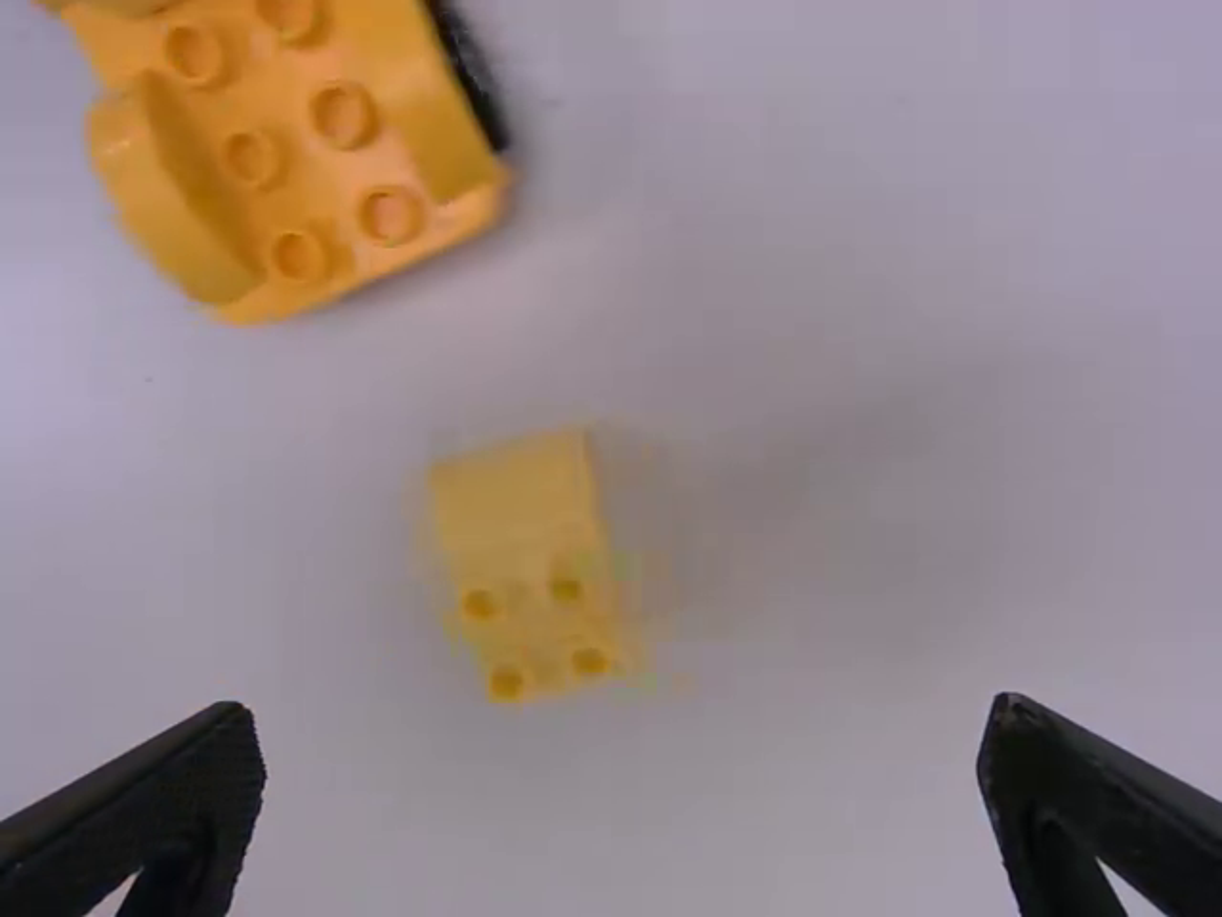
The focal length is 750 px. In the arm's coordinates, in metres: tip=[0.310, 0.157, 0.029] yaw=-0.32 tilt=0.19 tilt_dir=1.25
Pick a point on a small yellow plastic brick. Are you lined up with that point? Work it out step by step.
Small yellow plastic brick: pixel (520, 562)
Going straight down, the gripper lands at: (618, 587)
Error right in the image ≈ -0.018 m
Error up in the image ≈ 0.006 m
Image right, in the arm's axes = (cos(yaw), sin(yaw)) = (cos(-0.32), sin(-0.32)) = (0.949, -0.315)
Image up, in the arm's axes = (-sin(yaw), cos(yaw)) = (0.315, 0.949)
Move = error right * image right + error up * image up = -0.018 * (0.949, -0.315) + 0.006 * (0.315, 0.949) = (-0.015, 0.011) m
New position = tip + move = (0.310, 0.157) + (-0.015, 0.011) = (0.295, 0.168) m
Length of the move = sqrt((-0.015)^2 + 0.011^2) = 0.019 m
Lined up (within 0.02 m)? 0.019 < 0.02, so yes
